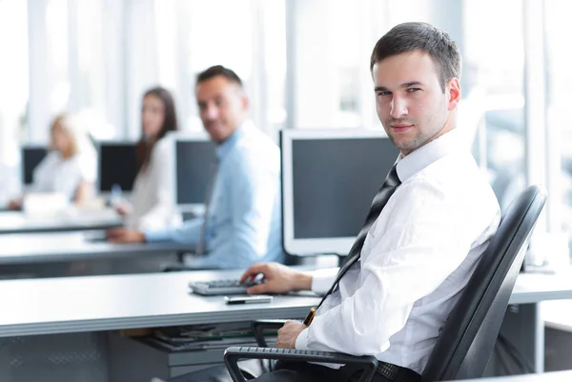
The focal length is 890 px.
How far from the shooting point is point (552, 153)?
11.7ft

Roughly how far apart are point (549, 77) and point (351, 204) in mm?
1110

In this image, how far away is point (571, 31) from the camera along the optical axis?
143 inches

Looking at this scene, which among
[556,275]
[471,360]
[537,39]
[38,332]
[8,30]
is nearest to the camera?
[471,360]

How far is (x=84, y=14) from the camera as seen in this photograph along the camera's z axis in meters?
10.8

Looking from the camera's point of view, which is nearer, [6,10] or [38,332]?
[38,332]

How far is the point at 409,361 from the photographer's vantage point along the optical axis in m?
1.99

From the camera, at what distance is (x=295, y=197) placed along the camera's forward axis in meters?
3.11

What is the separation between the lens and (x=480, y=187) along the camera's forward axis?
79.5 inches

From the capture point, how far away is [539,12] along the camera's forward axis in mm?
3562

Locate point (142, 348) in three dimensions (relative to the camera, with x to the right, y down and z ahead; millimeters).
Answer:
(-478, 522, 2957)

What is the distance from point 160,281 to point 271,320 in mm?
718

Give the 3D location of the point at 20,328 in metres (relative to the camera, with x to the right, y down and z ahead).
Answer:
(-0.68, 0.35, 2.29)

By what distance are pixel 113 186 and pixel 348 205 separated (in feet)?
12.1

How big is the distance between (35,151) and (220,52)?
6.30 ft

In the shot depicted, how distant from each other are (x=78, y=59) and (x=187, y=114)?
253 centimetres

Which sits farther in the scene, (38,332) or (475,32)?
(475,32)

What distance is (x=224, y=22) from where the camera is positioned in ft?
26.1

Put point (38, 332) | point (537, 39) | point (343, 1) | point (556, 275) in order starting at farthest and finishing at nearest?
point (343, 1), point (537, 39), point (556, 275), point (38, 332)

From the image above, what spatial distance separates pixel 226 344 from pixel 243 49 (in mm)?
4911

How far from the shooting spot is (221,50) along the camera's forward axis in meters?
7.96

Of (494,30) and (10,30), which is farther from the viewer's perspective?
(10,30)

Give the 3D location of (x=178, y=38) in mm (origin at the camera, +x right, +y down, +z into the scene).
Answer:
(-1101, -1561, 9117)
